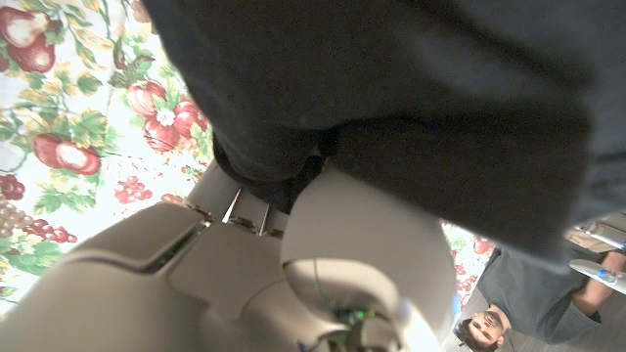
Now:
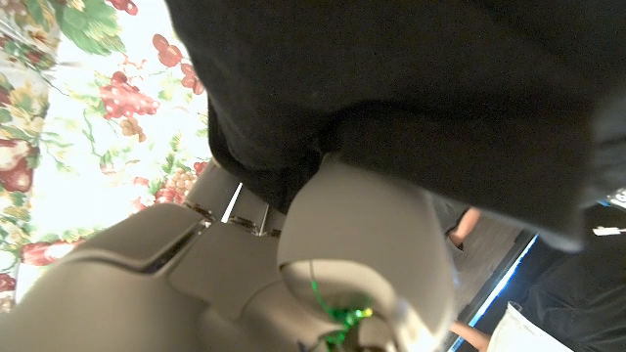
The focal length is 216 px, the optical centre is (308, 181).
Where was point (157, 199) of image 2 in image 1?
hidden
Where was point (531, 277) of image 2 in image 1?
out of view
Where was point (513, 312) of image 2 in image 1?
out of view
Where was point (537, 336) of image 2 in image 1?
out of view
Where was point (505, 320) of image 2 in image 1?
out of view
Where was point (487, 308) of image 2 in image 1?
out of view
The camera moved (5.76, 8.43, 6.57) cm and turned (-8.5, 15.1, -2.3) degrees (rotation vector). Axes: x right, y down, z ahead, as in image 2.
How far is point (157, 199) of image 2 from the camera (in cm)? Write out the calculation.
Match in image 1: hidden, so can't triangulate
Estimated depth: about 50.9 cm
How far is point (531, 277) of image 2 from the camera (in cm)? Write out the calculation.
Match in image 1: out of view, so can't triangulate
Estimated depth: about 97.0 cm
